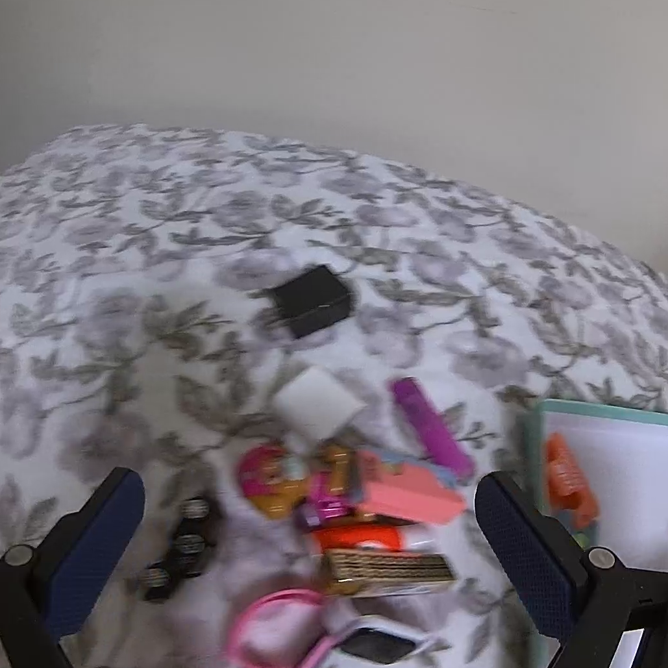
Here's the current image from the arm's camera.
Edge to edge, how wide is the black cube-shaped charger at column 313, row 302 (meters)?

0.058

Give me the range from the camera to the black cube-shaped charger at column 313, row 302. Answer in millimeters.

290

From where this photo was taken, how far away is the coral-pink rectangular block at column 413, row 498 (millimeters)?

198

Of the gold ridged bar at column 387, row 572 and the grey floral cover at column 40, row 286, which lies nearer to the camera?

gold ridged bar

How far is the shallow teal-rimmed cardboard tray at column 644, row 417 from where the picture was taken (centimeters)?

23.5

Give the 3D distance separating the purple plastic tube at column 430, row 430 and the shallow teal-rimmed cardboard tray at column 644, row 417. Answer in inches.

7.6

